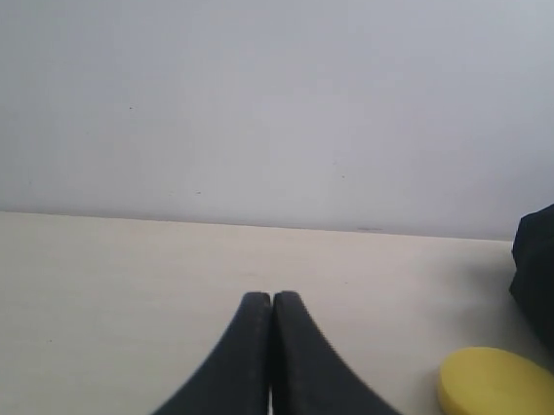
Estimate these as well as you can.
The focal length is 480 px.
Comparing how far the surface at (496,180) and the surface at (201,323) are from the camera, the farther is the surface at (496,180).
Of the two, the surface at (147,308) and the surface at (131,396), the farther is the surface at (147,308).
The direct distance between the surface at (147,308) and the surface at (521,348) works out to 379 millimetres.
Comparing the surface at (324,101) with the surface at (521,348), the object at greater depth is the surface at (324,101).
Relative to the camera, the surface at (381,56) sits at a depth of 614 millimetres.
